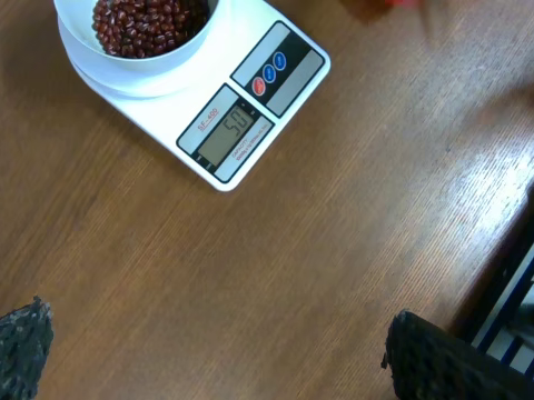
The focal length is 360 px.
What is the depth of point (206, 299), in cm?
30.9
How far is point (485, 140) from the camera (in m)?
0.32
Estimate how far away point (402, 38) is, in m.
0.33
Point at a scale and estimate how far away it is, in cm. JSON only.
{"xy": [216, 106], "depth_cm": 30.4}
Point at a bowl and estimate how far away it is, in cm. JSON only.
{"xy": [156, 66], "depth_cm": 26.0}
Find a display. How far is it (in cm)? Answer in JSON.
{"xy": [236, 123], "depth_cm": 30.6}
